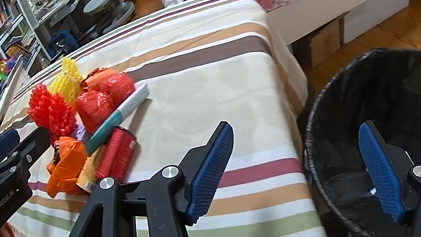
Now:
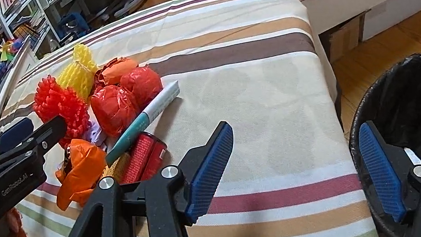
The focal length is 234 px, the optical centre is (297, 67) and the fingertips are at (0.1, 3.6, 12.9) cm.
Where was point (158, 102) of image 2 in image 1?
[129, 102]
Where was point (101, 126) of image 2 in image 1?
[85, 126]
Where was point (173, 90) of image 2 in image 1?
[143, 91]
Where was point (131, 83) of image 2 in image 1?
[109, 88]
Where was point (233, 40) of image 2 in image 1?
[197, 46]
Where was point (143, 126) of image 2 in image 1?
[117, 121]
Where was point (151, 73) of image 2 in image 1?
[125, 78]
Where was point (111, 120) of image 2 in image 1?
[92, 118]
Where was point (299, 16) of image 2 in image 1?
[256, 21]
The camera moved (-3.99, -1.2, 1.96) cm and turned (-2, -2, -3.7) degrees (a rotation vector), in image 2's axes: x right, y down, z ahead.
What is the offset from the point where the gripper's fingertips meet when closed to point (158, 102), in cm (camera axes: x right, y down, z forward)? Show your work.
Match in image 1: (129, 102)
Lens distortion: significant, but it mostly cancels in the depth
Without the rotation = (129, 102) rotated by (2, 2, 3.7) degrees = (140, 83)
Disparity in y = 83 - 102 = -19 px
Pixels from centre = 83 - 67 = 16 px
Depth = (focal length * move down - pixels from centre * move ahead) / disparity = (234 * (-1.2) - 16 * 1.96) / (-19) = (-280.8 - 31.36) / (-19) = -312.16 / (-19) = 16.4 cm
Right of the camera: about -11.2 cm
Down from the camera: about 2.9 cm
From the fingertips = (right, down, depth) - fingertips = (-11.2, 2.9, 16.4) - (0.1, 3.6, 12.9) = (-11.3, -0.7, 3.5) cm
Would the fingertips close on that exact spot? no
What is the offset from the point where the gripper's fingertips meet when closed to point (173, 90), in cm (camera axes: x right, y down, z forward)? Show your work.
Match in image 1: (143, 91)
Lens distortion: too large to triangulate
Depth by eye: about 18.2 cm
Right of the camera: about -10.7 cm
Down from the camera: about 2.0 cm
From the fingertips = (right, down, depth) - fingertips = (-10.7, 2.0, 18.2) - (0.1, 3.6, 12.9) = (-10.8, -1.6, 5.3) cm
Would the fingertips close on that exact spot? no
